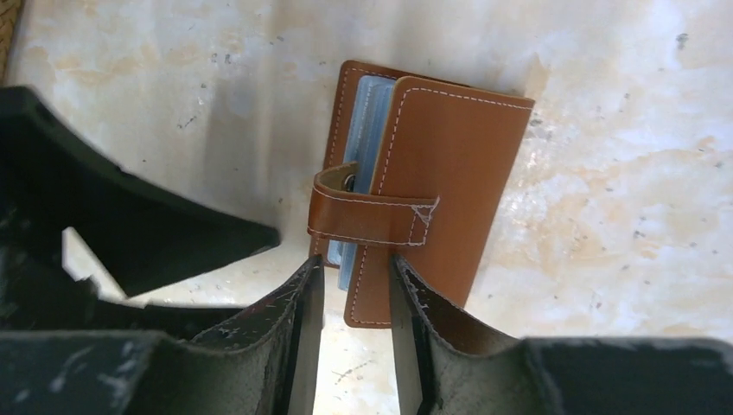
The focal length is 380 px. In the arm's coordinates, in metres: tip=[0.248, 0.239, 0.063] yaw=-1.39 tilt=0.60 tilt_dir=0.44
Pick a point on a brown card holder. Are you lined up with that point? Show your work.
Brown card holder: pixel (456, 124)
Where the gripper would land if it went straight down: (357, 260)
Offset right in the image: about 0.036 m
Offset up in the image: about 0.052 m
Image right, in the arm's axes = (cos(yaw), sin(yaw)) = (cos(-1.39), sin(-1.39)) = (0.180, -0.984)
Image up, in the arm's axes = (-sin(yaw), cos(yaw)) = (0.984, 0.180)
Move = offset right * image right + offset up * image up = 0.036 * (0.180, -0.984) + 0.052 * (0.984, 0.180) = (0.058, -0.026) m
Target = tip + move = (0.248, 0.239) + (0.058, -0.026) = (0.306, 0.213) m
Distance to move = sqrt(0.058^2 + (-0.026)^2) = 0.064 m
Lined up (within 0.02 m)? 0.064 >= 0.02, so no
